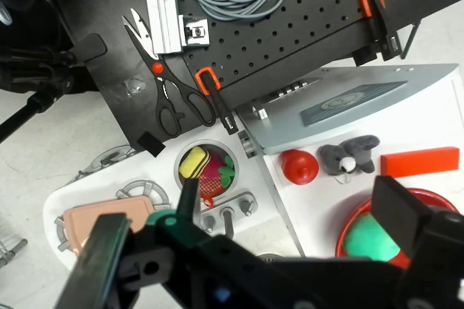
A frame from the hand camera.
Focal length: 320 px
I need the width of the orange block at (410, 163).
approx. 3.1cm
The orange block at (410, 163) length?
approx. 9.6cm
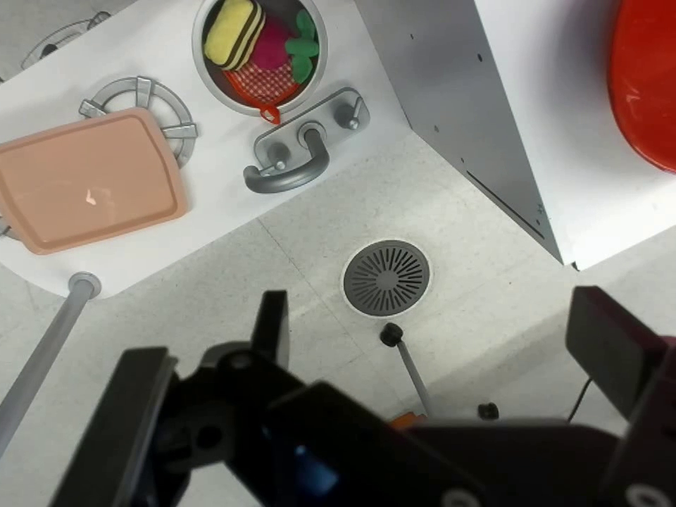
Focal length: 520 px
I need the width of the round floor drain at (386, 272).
approx. 22.0cm
